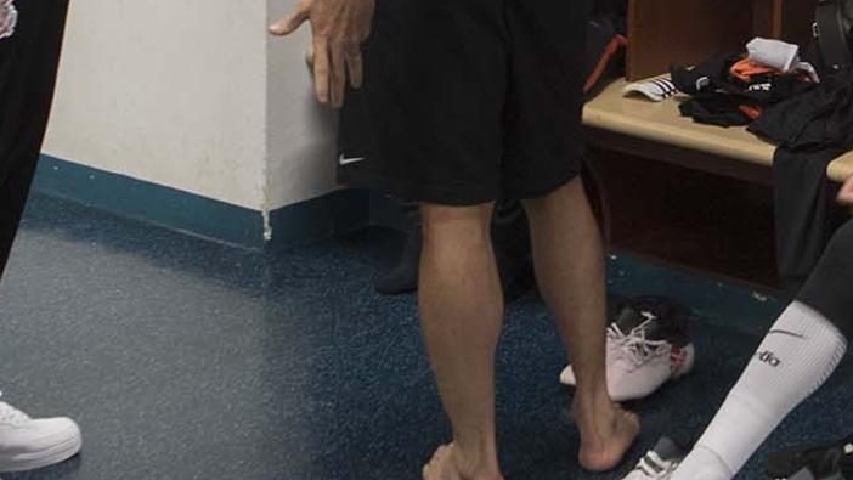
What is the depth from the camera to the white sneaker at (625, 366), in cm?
350.6
